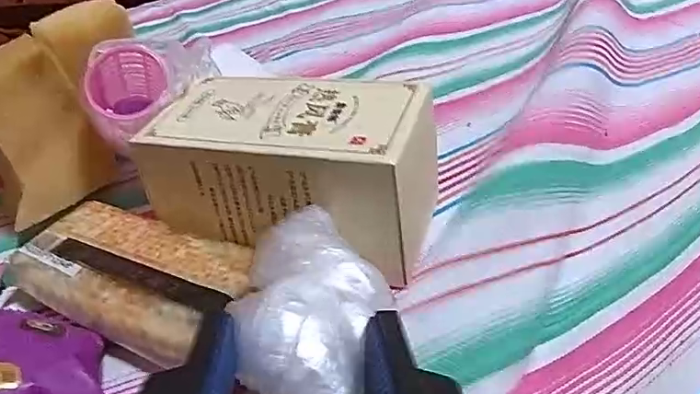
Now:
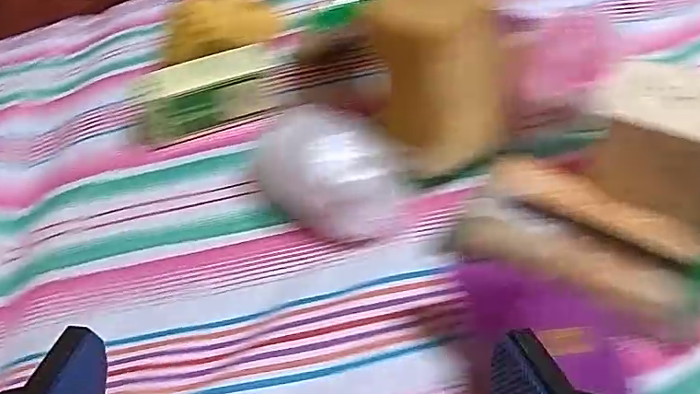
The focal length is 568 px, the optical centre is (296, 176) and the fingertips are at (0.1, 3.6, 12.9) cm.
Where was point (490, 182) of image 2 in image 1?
[47, 230]
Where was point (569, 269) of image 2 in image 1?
[90, 312]
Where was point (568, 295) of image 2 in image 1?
[31, 331]
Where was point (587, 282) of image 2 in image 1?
[104, 324]
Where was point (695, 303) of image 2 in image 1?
[199, 335]
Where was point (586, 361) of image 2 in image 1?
out of view
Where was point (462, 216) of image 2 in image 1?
[12, 266]
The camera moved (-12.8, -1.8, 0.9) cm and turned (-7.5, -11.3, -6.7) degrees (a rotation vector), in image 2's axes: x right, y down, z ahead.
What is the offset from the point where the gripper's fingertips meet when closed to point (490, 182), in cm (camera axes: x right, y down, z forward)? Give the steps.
Match in image 1: (47, 230)
Lens distortion: too large to triangulate
Depth ≈ 20.8 cm
Right of the camera ≈ 7.4 cm
Down from the camera ≈ 0.2 cm
Offset = (right, down, depth) - fingertips = (7.4, 0.2, 20.8) - (0.1, 3.6, 12.9) = (7.3, -3.4, 7.9) cm
Between the fingers? no
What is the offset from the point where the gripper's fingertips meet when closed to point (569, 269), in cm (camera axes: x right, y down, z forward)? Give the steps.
Match in image 1: (90, 312)
Lens distortion: too large to triangulate
Depth ≈ 17.6 cm
Right of the camera ≈ 9.3 cm
Down from the camera ≈ 3.2 cm
Offset = (right, down, depth) - fingertips = (9.3, 3.2, 17.6) - (0.1, 3.6, 12.9) = (9.2, -0.4, 4.7) cm
Between the fingers? no
